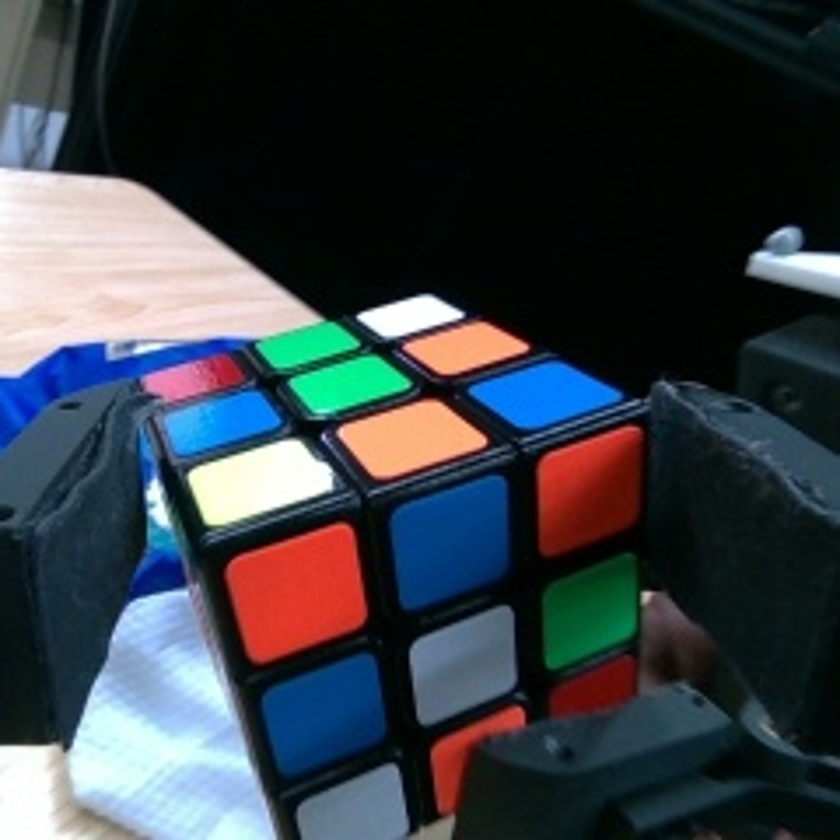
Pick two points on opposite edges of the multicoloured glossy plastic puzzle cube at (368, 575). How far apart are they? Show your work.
Actual size ≈ 5.5 cm
Opposite edges: (207, 626), (641, 490)
Size in pixels = √((641 − 207)² + (626 − 490)²) = 455 px
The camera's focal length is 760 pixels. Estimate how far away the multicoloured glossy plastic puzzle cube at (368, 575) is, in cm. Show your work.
Distance = focal length × actual size / size in pixels = 760 × 5.5 / 455 = 9.2 cm
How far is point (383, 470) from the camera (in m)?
0.085
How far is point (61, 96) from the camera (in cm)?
179.2
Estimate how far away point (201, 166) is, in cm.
137.8
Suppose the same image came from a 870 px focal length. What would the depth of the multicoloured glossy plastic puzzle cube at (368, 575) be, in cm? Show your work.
Distance = focal length × actual size / size in pixels = 870 × 5.5 / 455 = 10.5 cm
